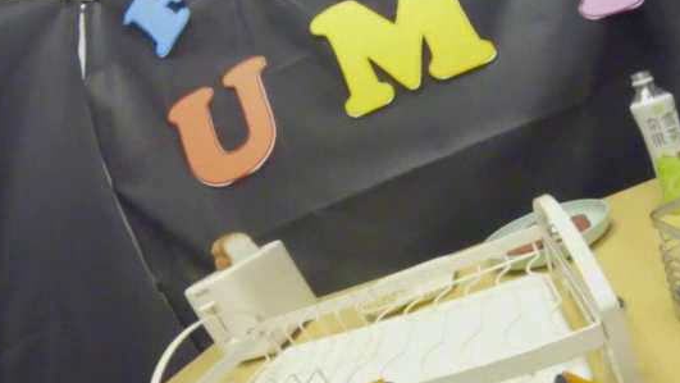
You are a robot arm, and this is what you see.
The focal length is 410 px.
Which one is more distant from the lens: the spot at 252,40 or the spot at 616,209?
The spot at 252,40
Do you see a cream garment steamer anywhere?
No
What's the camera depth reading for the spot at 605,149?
Around 72.5 cm
